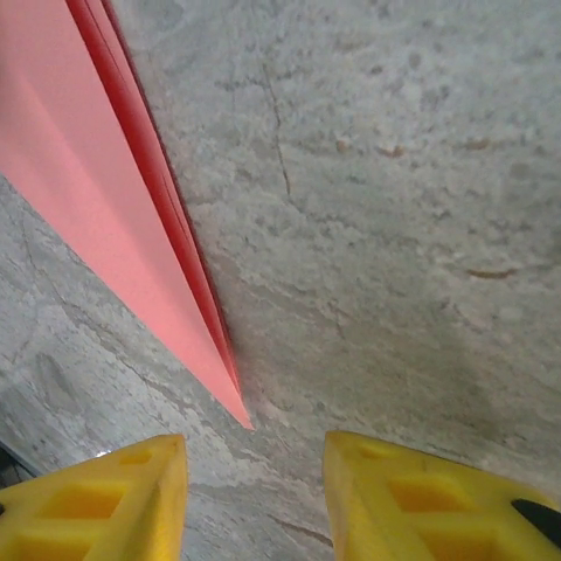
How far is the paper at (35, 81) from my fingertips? ~10.2 cm.
